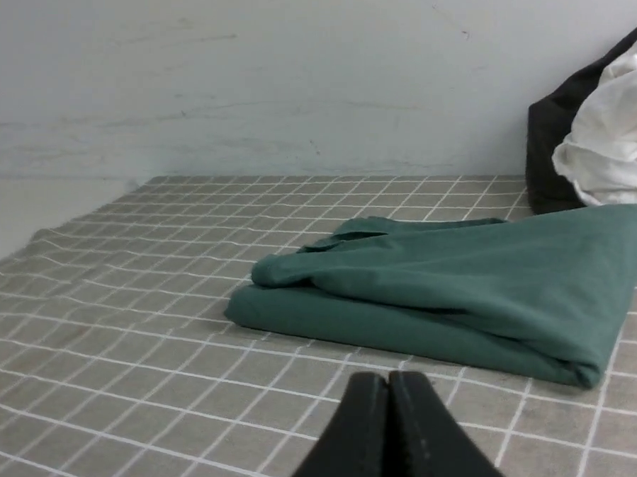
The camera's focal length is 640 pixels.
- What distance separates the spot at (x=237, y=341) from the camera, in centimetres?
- about 60.8 centimetres
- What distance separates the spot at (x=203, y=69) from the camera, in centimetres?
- about 102.5 centimetres
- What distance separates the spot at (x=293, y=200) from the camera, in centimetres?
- about 93.8 centimetres
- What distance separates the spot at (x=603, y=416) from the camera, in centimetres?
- about 40.4 centimetres
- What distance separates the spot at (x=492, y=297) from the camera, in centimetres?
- about 46.8 centimetres
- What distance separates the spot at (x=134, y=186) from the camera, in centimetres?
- about 121.0 centimetres
